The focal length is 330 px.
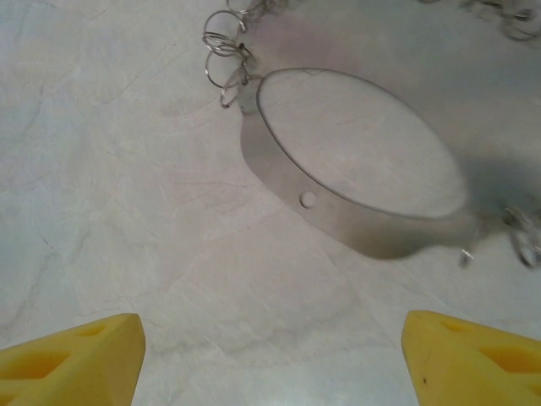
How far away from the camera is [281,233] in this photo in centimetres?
17.8

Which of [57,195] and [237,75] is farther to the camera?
[57,195]

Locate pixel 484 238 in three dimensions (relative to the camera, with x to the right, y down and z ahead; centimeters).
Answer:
(8.7, 1.4, 13.2)

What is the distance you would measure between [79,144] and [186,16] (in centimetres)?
13.9

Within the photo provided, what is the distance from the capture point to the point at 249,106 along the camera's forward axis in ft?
0.608

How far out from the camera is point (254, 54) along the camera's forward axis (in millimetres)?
183

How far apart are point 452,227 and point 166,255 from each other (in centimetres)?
16.8

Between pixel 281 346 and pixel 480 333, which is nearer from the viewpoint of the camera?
pixel 480 333

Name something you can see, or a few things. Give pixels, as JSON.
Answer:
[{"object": "keyring", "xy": [339, 221]}]

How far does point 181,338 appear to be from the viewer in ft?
0.711

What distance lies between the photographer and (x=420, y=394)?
8.4 cm

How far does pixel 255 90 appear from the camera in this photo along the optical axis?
18.3cm

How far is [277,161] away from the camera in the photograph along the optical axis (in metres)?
0.177

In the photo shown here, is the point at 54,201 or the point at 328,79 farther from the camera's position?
the point at 54,201

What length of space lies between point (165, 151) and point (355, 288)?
146 mm

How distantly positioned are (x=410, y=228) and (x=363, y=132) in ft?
0.159

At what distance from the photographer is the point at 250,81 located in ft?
0.605

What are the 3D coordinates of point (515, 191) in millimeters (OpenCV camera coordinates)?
(95, -5, 126)
